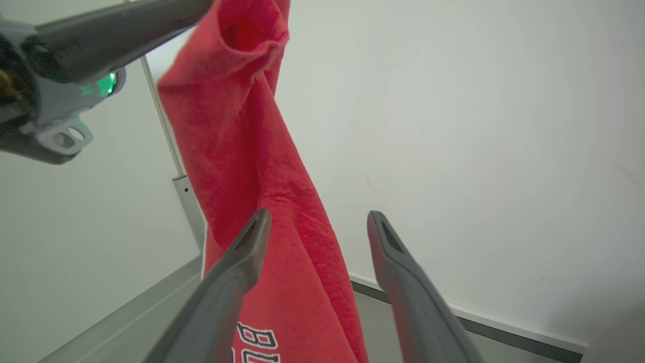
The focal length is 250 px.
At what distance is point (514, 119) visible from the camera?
1.293 feet

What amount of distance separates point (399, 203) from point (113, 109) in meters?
0.754

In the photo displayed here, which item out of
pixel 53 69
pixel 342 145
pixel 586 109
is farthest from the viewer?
pixel 342 145

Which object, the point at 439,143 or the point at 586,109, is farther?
the point at 439,143

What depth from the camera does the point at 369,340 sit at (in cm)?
61.9

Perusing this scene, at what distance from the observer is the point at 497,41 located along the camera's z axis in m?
0.365

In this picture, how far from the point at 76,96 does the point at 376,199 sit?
0.551 metres

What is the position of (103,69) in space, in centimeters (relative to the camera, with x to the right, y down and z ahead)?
(-10.3, -6.2, 11.0)

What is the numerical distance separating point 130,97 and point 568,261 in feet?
3.481

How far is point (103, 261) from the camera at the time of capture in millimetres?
627

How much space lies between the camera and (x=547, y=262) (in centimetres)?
45.2

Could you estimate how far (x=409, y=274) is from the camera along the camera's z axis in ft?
0.242

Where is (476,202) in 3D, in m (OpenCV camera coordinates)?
(0.306, 0.004, 0.480)

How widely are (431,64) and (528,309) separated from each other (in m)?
0.543

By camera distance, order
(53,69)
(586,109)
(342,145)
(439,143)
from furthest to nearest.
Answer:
1. (342,145)
2. (439,143)
3. (586,109)
4. (53,69)

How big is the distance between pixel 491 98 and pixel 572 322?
19.11 inches

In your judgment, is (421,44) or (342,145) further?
(342,145)

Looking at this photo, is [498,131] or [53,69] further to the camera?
[498,131]

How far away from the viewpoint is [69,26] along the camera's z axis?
0.316 ft

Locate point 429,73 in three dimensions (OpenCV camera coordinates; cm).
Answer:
(19.2, -22.9, 43.5)

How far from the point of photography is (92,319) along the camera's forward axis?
61.5 centimetres

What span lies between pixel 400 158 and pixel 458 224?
0.186 meters

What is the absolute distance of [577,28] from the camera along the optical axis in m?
0.310
